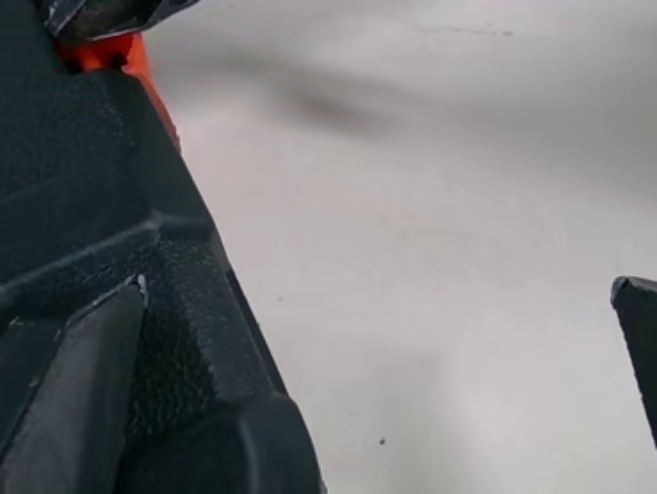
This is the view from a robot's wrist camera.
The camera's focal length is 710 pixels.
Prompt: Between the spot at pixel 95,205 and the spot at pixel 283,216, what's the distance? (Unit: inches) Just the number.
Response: 2.9

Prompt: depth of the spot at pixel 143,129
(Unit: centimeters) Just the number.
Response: 12.4

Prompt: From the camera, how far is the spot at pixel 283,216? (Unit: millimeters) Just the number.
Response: 183

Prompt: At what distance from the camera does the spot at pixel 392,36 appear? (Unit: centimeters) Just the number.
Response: 22.0

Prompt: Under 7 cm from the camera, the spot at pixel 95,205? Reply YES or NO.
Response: NO

